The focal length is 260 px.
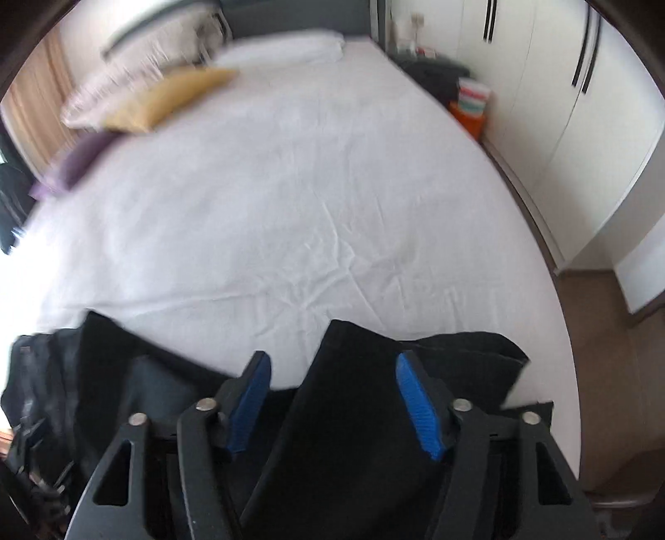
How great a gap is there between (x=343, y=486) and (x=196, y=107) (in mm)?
937

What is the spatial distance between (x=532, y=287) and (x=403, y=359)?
0.753 feet

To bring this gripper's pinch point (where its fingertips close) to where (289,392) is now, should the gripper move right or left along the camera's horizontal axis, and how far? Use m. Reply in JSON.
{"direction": "left", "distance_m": 0.034}

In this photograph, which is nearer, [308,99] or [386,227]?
[386,227]

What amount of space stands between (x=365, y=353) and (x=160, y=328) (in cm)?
19.9

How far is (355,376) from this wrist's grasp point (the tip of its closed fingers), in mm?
55

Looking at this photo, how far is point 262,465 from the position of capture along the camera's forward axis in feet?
0.483

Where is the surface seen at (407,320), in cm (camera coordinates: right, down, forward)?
(6.4, 2.8, 21.7)

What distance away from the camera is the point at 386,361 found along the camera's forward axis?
18.2 centimetres

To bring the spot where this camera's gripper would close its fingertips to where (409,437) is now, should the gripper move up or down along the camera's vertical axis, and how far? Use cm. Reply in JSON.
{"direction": "down", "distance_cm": 6.8}

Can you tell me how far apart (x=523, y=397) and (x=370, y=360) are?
5.98 inches

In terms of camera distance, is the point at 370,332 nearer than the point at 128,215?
Yes

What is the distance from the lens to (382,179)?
0.309 metres

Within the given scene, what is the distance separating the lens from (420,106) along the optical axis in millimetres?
453

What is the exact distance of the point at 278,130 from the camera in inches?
15.74

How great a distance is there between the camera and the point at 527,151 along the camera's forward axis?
90.3 cm

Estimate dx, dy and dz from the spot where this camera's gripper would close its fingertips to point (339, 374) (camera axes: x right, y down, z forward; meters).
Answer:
(0.003, 0.025, 0.047)

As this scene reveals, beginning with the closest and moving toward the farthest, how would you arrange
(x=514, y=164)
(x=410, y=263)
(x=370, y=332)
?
1. (x=370, y=332)
2. (x=410, y=263)
3. (x=514, y=164)

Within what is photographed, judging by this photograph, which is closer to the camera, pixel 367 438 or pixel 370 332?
pixel 367 438

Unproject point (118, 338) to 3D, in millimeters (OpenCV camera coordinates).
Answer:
(-221, 50, 190)

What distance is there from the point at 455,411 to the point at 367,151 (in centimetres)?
37.0

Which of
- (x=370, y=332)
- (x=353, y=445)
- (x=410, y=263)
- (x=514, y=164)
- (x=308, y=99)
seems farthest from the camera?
(x=514, y=164)

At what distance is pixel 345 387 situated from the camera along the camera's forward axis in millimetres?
172

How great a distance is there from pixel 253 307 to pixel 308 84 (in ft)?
2.257

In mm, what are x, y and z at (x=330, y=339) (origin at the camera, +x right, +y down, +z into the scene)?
(-3, 38, 189)

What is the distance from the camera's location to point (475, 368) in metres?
0.168

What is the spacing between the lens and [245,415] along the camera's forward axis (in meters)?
0.078
